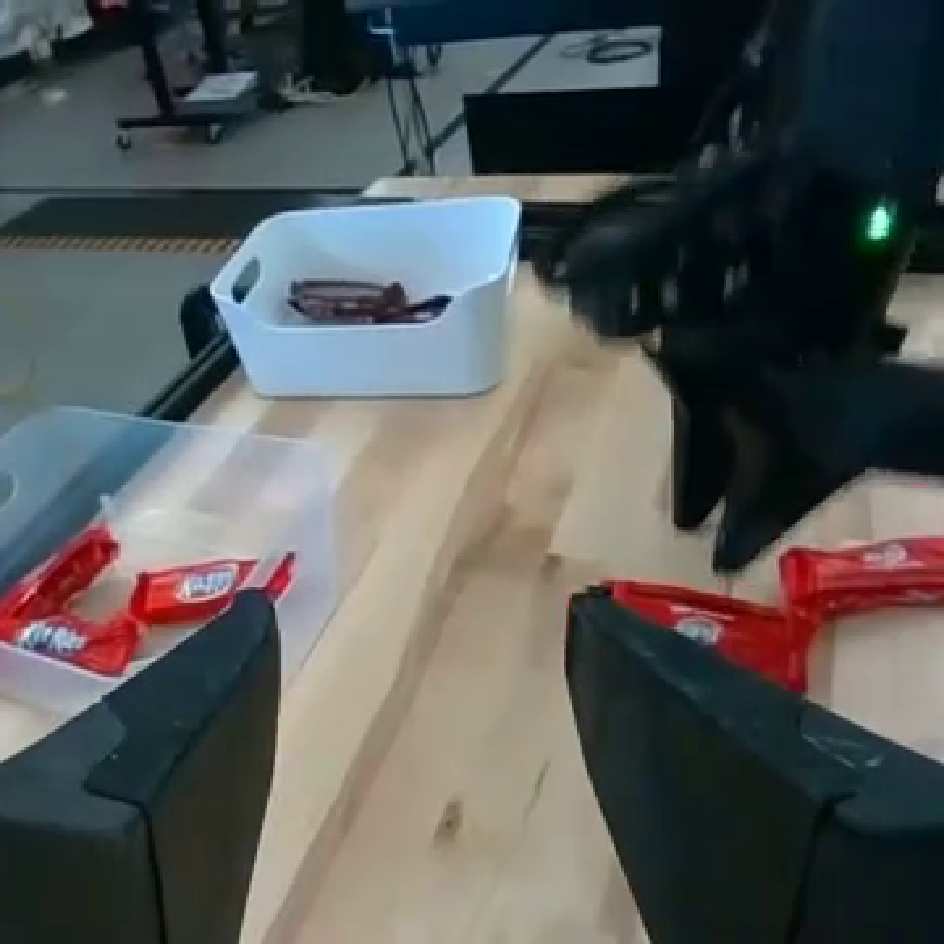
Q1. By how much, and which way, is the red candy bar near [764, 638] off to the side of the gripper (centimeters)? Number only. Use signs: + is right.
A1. 16.2

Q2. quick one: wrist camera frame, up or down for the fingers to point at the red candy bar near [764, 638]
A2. down

